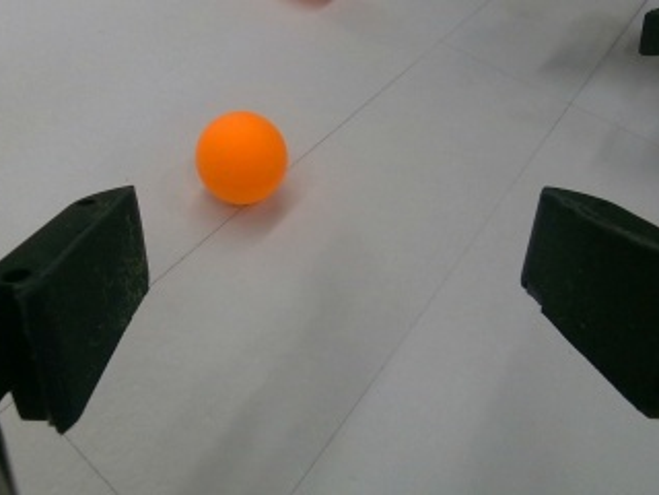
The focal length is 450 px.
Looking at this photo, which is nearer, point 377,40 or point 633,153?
point 633,153

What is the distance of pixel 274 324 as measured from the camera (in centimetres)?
17.6

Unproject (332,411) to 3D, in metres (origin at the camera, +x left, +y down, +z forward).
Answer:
(-0.001, 0.059, 0.160)

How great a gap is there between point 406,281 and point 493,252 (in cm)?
4.6

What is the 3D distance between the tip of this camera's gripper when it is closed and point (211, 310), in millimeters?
88

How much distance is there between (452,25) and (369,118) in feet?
0.414

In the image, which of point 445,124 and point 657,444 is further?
point 445,124

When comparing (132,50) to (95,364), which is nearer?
(95,364)

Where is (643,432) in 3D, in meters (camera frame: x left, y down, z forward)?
(-0.116, 0.069, 0.171)

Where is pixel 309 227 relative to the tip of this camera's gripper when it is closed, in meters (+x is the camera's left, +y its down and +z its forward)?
(0.008, -0.004, 0.097)

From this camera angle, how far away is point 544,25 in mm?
335

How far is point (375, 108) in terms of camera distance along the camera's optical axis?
25.9 cm

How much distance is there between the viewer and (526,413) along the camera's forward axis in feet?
0.555

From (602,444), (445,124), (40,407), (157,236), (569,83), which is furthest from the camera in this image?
(569,83)

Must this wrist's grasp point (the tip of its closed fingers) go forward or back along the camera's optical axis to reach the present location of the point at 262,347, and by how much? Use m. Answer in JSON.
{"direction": "forward", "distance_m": 0.062}

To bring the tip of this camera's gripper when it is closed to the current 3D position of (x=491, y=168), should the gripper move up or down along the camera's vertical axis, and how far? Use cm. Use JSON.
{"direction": "up", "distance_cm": 3.8}

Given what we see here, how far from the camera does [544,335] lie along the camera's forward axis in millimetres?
189

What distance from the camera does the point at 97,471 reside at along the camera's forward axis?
0.458 ft

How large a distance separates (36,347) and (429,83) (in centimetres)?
26.7

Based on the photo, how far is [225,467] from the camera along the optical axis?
0.477 ft

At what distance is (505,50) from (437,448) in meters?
0.268

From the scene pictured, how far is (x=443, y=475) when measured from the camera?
15.3 cm

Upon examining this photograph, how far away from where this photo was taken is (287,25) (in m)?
0.298

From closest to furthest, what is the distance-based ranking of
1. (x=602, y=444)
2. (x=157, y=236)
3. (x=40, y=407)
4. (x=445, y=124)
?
1. (x=40, y=407)
2. (x=602, y=444)
3. (x=157, y=236)
4. (x=445, y=124)

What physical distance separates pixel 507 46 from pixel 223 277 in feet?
0.852

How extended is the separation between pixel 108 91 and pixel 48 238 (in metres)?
0.204

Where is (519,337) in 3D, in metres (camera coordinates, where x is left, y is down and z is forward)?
(-0.078, 0.037, 0.187)
